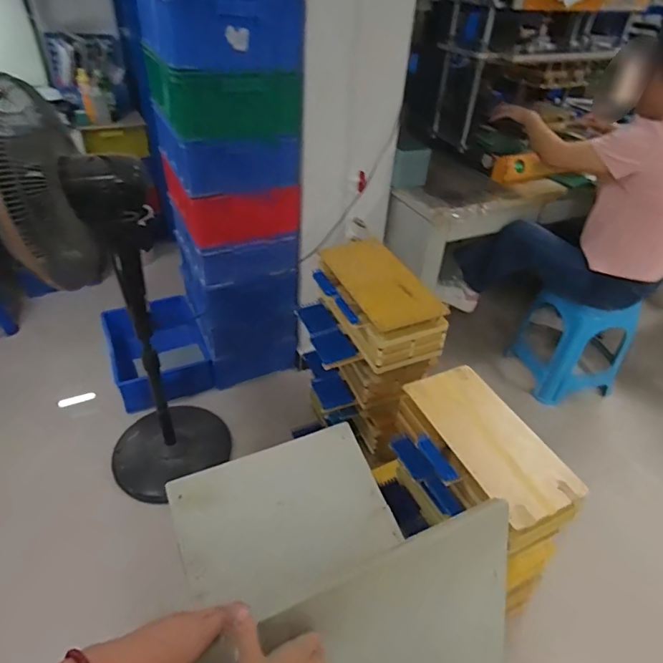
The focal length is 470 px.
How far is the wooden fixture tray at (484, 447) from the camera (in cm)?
101.3
